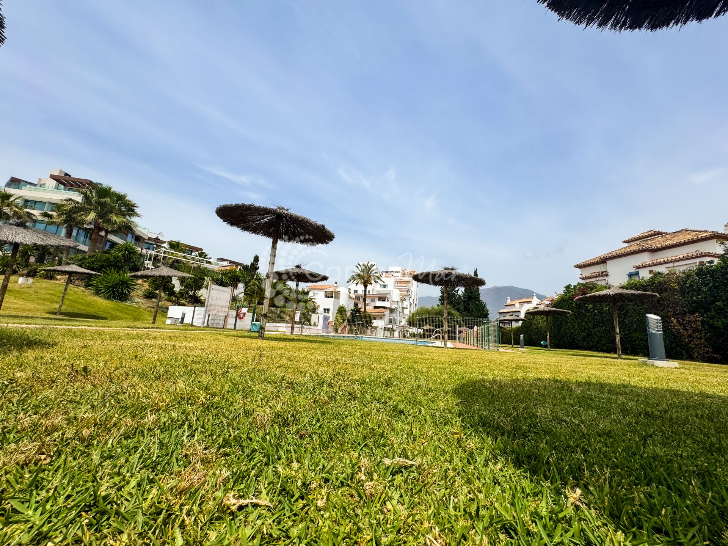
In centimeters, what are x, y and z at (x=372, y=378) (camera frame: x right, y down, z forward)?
(10, 121, 362)

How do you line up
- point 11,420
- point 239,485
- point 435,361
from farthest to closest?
point 435,361 > point 11,420 > point 239,485

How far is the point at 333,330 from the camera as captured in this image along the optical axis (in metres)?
32.8

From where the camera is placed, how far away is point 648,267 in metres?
25.3

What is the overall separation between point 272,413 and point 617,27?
16.1 ft

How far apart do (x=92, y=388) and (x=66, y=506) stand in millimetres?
1635

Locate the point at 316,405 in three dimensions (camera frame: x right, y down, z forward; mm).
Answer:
(-348, 980, 2330)

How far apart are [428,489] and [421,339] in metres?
22.1

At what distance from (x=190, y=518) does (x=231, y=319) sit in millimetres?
23646

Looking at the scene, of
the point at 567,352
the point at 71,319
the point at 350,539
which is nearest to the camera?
the point at 350,539

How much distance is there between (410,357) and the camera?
22.0ft

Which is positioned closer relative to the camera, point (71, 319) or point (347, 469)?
point (347, 469)

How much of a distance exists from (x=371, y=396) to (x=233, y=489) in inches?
66.6

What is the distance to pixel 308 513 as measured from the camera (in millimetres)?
1074

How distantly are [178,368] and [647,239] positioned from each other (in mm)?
39297

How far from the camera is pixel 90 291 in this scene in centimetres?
2281

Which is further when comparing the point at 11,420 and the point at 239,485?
the point at 11,420

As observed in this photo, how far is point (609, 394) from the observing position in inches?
140

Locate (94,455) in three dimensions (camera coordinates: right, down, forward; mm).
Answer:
(-1122, 762, 1316)

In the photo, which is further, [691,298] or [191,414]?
[691,298]

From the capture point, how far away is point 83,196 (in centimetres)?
2825

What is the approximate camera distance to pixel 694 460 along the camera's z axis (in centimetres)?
166

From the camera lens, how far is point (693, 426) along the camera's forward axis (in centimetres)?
233
